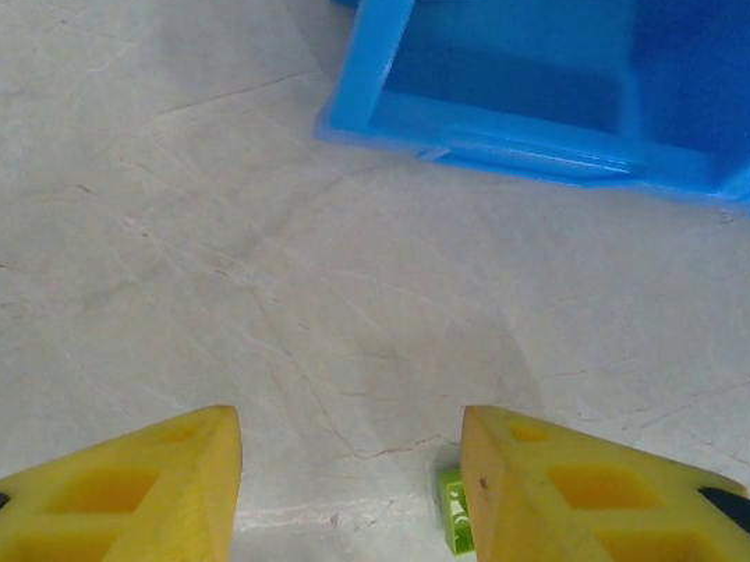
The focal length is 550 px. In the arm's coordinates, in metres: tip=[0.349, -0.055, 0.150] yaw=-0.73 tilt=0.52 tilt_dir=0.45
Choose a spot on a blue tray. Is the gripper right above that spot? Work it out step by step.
Blue tray: pixel (650, 74)
Spot straight below the gripper: (278, 326)
Offset right in the image: about 0.164 m
Offset up in the image: about 0.106 m
Image right, in the arm's axes = (cos(yaw), sin(yaw)) = (cos(-0.73), sin(-0.73)) = (0.745, -0.667)
Image up, in the arm's axes = (-sin(yaw), cos(yaw)) = (0.667, 0.745)
Move = offset right * image right + offset up * image up = 0.164 * (0.745, -0.667) + 0.106 * (0.667, 0.745) = (0.193, -0.030) m
Goal = tip + move = (0.349, -0.055) + (0.193, -0.030) = (0.542, -0.085) m
Distance to move = sqrt(0.193^2 + (-0.030)^2) = 0.195 m
Lined up (within 0.02 m)? 0.195 >= 0.02, so no
